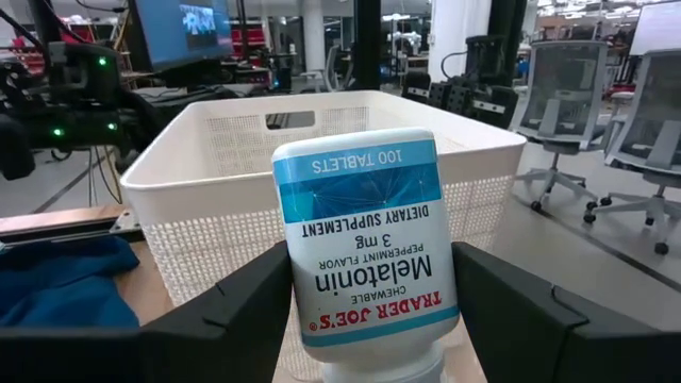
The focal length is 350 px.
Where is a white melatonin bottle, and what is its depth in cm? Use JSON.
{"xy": [358, 179], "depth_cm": 9.4}
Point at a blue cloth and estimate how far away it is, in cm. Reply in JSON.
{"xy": [57, 285], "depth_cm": 40.0}
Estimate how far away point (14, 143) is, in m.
0.352
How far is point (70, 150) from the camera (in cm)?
44.6
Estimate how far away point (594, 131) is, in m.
2.245
